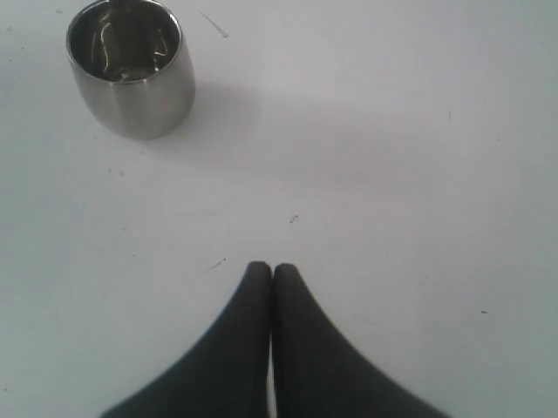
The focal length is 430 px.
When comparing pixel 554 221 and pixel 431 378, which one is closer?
pixel 431 378

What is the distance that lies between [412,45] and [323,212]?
19.5cm

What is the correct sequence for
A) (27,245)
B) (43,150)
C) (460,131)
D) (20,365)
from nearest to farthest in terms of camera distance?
(20,365)
(27,245)
(43,150)
(460,131)

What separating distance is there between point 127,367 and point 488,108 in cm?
35.1

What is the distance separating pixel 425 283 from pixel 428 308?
18 mm

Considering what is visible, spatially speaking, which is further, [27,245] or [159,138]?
[159,138]

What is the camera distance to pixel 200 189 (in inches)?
12.88

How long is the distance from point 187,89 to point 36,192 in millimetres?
134

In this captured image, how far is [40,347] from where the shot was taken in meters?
0.27

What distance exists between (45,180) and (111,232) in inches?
2.61

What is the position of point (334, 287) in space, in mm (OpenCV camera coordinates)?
(40, 67, 303)

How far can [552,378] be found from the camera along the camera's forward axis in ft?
0.94

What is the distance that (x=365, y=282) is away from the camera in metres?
0.31

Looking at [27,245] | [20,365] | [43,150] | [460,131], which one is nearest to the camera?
[20,365]

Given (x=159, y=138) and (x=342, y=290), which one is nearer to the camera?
(x=342, y=290)

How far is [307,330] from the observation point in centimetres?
8.3

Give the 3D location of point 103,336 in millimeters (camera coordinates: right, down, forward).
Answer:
(-112, 92, 278)

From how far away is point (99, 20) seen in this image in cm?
29.7

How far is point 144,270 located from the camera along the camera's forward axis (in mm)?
298

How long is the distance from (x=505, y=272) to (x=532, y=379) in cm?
7.2

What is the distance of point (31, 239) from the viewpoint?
0.30 meters

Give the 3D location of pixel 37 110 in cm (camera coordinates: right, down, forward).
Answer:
(-19.2, -6.6, 34.6)

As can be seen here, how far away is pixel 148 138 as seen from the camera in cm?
33.4
